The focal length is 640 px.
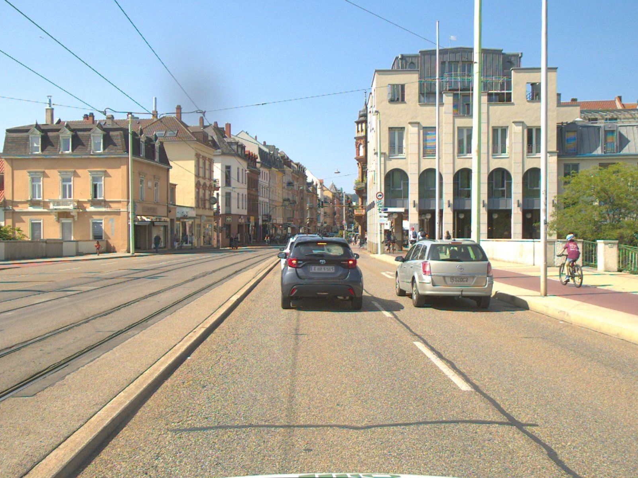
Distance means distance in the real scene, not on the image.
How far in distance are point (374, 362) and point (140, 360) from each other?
2.77 meters

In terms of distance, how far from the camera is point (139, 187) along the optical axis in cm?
5891

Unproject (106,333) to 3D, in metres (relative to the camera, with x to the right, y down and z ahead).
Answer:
(-3.17, 1.34, 9.59)

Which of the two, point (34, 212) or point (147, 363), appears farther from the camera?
point (34, 212)

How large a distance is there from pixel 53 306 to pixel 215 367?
292 inches

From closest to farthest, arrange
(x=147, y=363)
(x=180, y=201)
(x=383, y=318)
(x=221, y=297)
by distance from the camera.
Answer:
1. (x=147, y=363)
2. (x=383, y=318)
3. (x=221, y=297)
4. (x=180, y=201)

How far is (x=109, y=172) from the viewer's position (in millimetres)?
55979

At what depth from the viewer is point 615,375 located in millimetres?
7344

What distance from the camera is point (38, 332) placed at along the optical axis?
9780 mm

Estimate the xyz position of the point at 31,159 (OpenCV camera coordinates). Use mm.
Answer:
(-25317, -6652, 56563)

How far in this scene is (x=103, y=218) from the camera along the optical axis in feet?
184

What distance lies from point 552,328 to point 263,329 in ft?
16.1

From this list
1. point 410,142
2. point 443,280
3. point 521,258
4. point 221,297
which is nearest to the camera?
point 443,280

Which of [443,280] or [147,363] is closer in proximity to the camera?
[147,363]

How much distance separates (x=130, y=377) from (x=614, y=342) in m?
6.99

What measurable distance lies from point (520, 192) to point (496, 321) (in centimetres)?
4393

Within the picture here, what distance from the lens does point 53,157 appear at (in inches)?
2211

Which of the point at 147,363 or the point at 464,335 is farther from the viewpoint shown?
the point at 464,335

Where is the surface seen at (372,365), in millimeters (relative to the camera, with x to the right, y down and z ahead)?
(637, 1438, 7713)

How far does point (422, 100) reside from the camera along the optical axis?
55.9 metres

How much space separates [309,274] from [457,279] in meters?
3.04

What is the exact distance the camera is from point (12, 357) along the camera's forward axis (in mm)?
7763

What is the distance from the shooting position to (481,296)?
13219 millimetres
